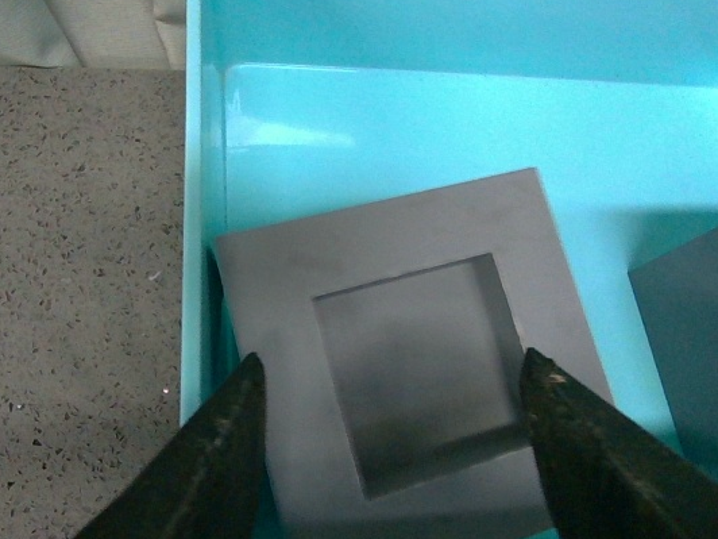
Query: Depth estimate for the square-recess cube at (444,230), please.
1) 0.157 m
2) 0.274 m
Result: 1
Query: Depth estimate for the light-blue plastic bin at (444,20), please.
1) 2.454 m
2) 1.150 m
3) 0.253 m
4) 0.539 m
Result: 3
Query: Up or down, going by the wrist camera, to point the end effector at the light-blue plastic bin at (444,20)?
1) down
2) up
Result: 2
Query: Figure out whether the square-recess cube at (444,230) lies left or right of the hand.
1) left
2) right
Result: 2
Query: In this picture, the light-blue plastic bin at (444,20) is left of the gripper or right?
1) left
2) right
Result: 2
